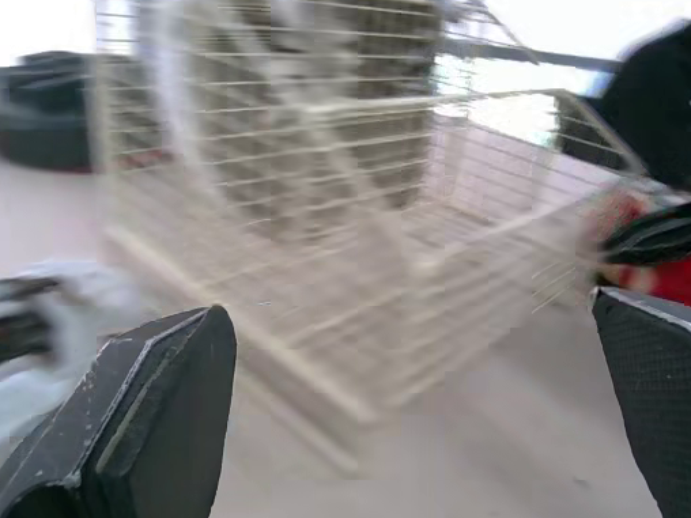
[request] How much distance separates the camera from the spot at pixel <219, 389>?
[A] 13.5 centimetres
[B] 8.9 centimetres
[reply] B
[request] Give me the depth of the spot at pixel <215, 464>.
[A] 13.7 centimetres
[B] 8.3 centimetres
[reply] B
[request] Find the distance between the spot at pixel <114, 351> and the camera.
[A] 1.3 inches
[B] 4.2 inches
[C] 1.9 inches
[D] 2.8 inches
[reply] D
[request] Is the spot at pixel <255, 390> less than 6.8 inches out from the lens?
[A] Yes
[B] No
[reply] B
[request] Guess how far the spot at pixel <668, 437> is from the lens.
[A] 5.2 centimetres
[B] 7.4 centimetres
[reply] B
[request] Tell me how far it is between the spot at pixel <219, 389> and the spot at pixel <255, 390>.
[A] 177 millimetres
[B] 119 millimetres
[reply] A
